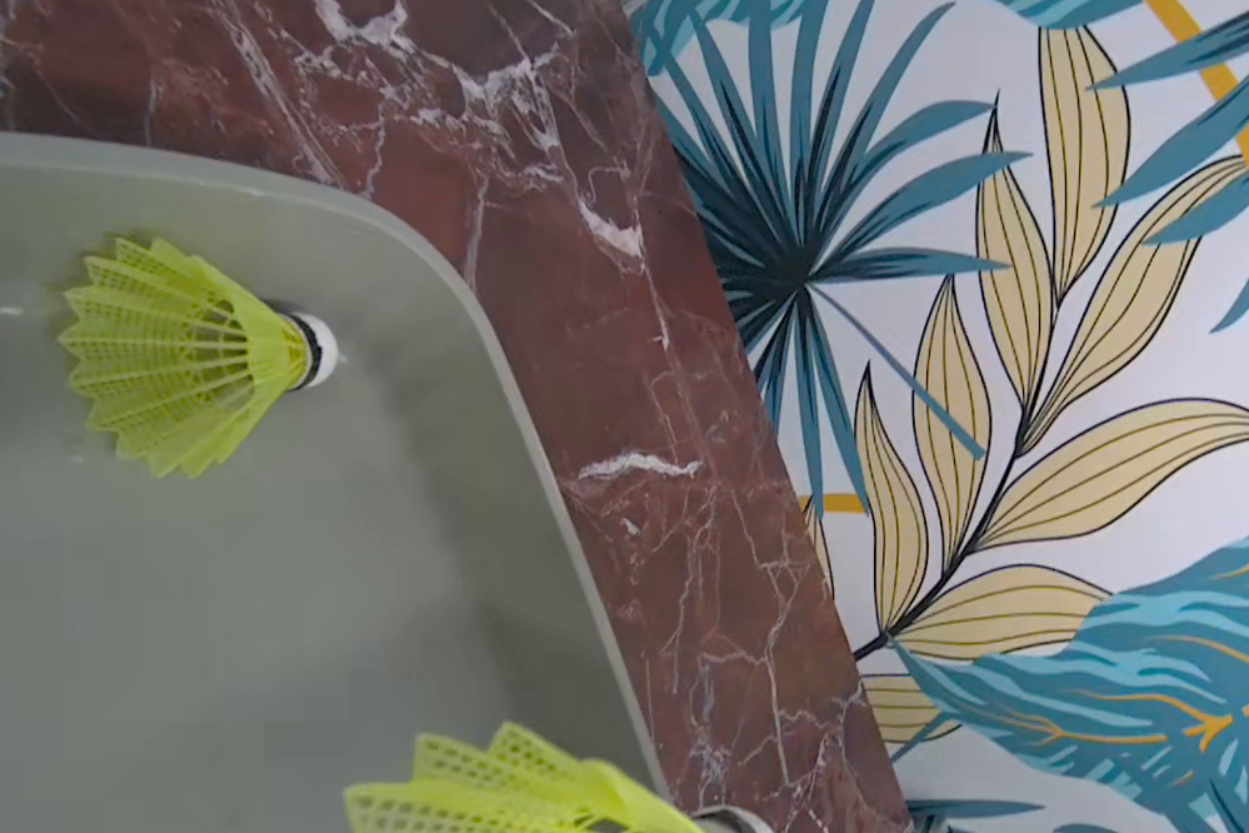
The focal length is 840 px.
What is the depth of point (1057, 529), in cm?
65.8
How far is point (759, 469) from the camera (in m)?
0.642
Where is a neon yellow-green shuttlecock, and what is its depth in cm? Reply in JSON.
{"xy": [188, 357], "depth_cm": 27.6}
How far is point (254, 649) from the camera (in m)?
0.282
